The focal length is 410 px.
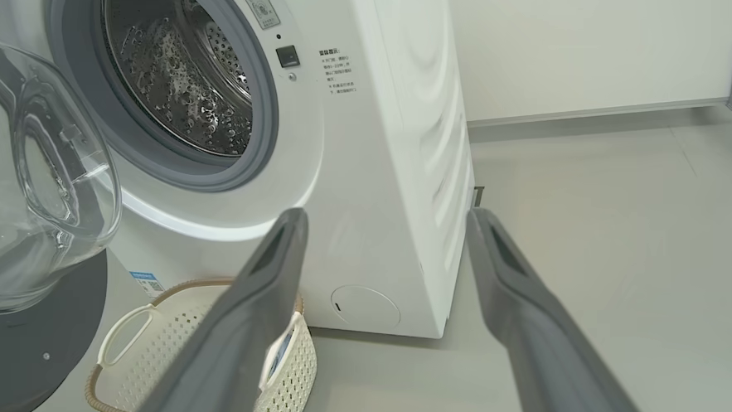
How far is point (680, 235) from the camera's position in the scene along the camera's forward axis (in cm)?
67.2

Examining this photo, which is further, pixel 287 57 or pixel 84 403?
pixel 84 403

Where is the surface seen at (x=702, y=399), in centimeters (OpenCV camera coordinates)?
(38.9, 22.4, 46.8)

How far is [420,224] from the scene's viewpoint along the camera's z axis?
0.511 m

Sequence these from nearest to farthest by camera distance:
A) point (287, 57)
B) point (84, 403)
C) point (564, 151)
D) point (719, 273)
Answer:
point (287, 57)
point (719, 273)
point (84, 403)
point (564, 151)

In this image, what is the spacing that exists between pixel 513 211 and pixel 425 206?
37.3 centimetres

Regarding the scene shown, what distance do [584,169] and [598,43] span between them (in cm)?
27.3

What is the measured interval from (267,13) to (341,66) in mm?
92

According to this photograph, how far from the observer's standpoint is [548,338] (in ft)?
0.238

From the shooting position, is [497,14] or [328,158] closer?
[328,158]

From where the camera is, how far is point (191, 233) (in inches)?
24.66

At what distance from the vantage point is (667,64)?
835mm

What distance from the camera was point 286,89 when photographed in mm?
441

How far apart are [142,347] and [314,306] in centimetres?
26.9

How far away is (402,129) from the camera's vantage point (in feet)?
1.503

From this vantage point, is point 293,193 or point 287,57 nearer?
point 287,57

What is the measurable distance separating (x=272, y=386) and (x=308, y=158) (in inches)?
10.78

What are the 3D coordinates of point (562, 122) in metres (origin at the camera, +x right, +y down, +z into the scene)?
(0.524, -0.225, 1.072)

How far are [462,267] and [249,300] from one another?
27.15 inches

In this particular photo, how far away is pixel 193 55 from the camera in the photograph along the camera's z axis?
0.586 m

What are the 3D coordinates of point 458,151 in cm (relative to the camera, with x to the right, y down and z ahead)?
(17.0, -10.2, 74.4)

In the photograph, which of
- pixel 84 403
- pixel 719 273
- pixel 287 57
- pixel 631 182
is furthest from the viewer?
pixel 631 182

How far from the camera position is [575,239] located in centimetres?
72.5
